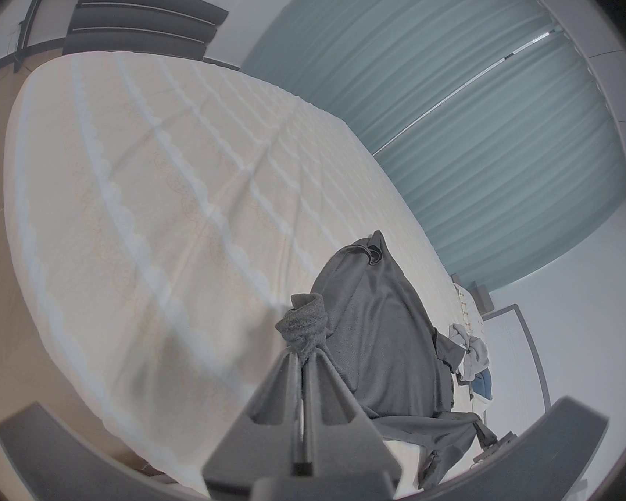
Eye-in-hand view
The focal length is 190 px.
What depth does the camera see the surface at (172, 304) at?
a) 31.1 centimetres
b) 18.2 centimetres
c) 10.7 centimetres
c) 10.7 centimetres
Find the difference in distance from the camera, the surface at (311, 98) versus the surface at (265, 211).
a) 117.1 centimetres
b) 64.2 centimetres
a) 117.1 centimetres
Does the camera see the surface at (278, 240) at a greater distance than the surface at (335, 81)?
a) Yes
b) No
b) No
Tell me the distance from the camera to the surface at (422, 355).
a) 33.8 centimetres
b) 69.0 centimetres
a) 33.8 centimetres
Are the camera and the surface at (341, 85) separated by more than 90 centimetres?
a) Yes
b) No
a) Yes
Length of the straight line joining the surface at (265, 211) and the surface at (335, 81)?
a) 502.6 centimetres
b) 860.8 centimetres
c) 293.5 centimetres
d) 171.3 centimetres
d) 171.3 centimetres
Can you estimate how far the surface at (311, 98) is from the surface at (278, 240)?
a) 176.1 centimetres
b) 115.2 centimetres
c) 269.2 centimetres
a) 176.1 centimetres
